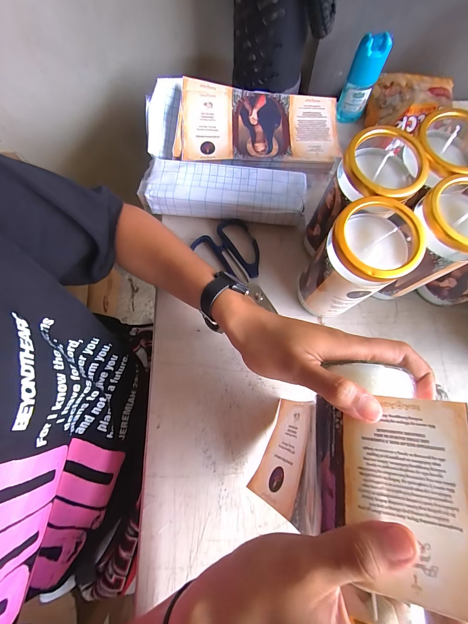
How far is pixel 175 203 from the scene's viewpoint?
1.116 feet

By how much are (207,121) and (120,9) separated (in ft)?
0.76

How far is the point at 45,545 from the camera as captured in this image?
0.975ft

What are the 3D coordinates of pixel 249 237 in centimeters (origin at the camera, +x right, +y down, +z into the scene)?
(2.0, -9.9, 35.6)

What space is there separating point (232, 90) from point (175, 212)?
183 mm

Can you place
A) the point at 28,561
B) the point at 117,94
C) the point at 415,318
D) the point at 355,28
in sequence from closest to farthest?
the point at 28,561
the point at 415,318
the point at 355,28
the point at 117,94

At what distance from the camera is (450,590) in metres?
0.13

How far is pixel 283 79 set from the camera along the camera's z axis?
362 mm

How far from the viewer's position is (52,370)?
0.23 meters

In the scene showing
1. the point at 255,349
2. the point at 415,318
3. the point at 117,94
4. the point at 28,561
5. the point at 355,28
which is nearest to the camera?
the point at 255,349

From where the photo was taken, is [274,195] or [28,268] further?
[274,195]

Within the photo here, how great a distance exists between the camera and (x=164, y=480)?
0.29 meters

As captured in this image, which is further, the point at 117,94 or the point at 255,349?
the point at 117,94

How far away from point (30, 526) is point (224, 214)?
1.205 feet

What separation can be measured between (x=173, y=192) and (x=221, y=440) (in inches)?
11.84

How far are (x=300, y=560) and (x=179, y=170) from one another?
0.39 m

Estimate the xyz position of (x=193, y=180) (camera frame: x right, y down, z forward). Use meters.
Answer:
(-0.051, -0.167, 0.342)

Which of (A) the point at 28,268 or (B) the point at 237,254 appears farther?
(B) the point at 237,254

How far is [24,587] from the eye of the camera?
240 mm

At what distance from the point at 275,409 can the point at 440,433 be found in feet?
0.58

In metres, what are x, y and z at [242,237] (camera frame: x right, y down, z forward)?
(0.011, -0.099, 0.357)

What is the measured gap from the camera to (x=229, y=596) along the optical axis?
157 mm

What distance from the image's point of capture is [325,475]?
17.6 centimetres
